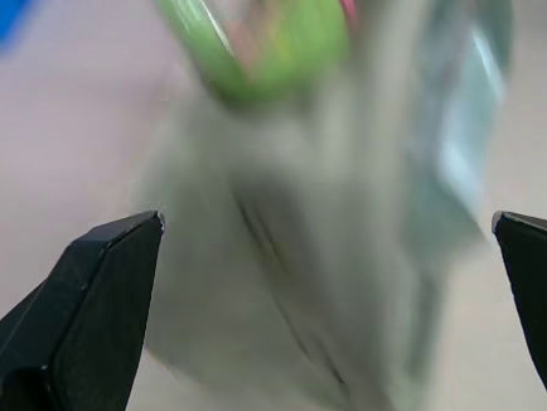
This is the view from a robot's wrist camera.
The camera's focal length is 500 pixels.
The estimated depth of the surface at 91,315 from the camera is 71 mm.
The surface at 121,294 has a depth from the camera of 82 mm.
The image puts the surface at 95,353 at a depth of 71 mm.
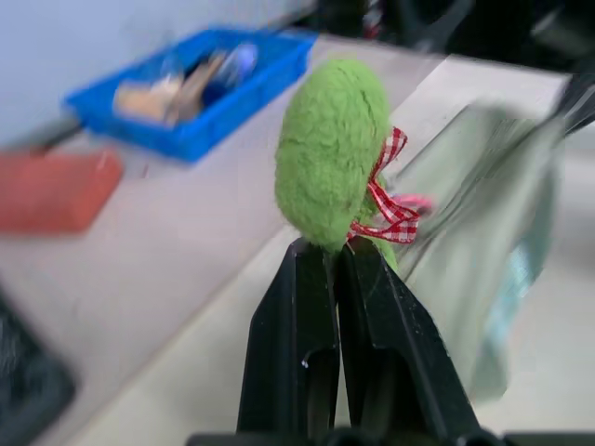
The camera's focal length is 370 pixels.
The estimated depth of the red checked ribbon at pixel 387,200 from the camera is 112 mm.
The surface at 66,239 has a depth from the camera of 404 mm.
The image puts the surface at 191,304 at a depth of 330 mm.
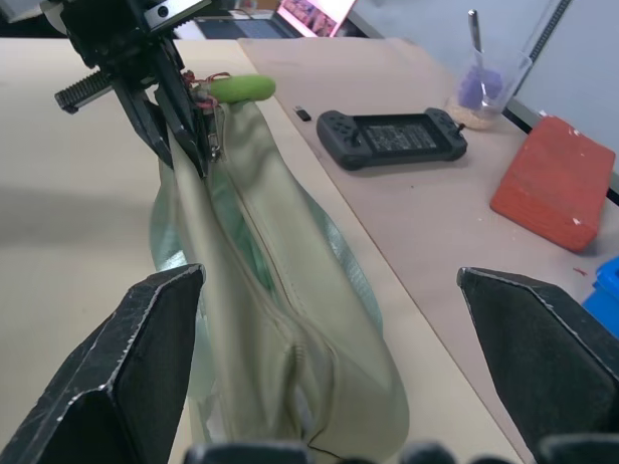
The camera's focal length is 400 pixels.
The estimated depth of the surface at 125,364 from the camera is 60 mm.
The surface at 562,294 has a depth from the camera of 74 mm.
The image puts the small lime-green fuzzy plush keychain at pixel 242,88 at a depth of 255 mm.
